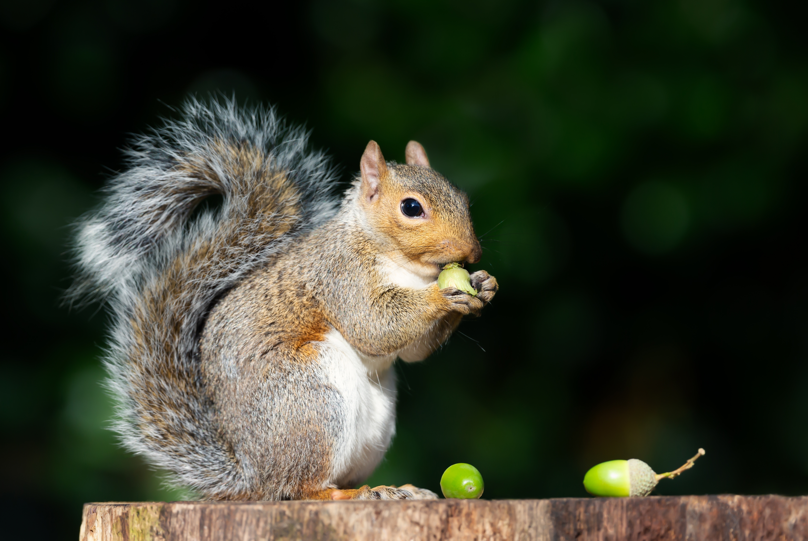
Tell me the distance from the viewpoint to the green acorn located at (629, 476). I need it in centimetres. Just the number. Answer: 42.7
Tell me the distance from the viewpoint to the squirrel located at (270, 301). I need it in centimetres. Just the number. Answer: 49.3
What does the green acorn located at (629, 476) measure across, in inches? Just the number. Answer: 0.6
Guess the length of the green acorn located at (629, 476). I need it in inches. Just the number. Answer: 2.0
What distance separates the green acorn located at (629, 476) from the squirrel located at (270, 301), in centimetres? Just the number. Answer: 17.9
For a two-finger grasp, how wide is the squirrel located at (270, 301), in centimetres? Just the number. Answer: 19.0
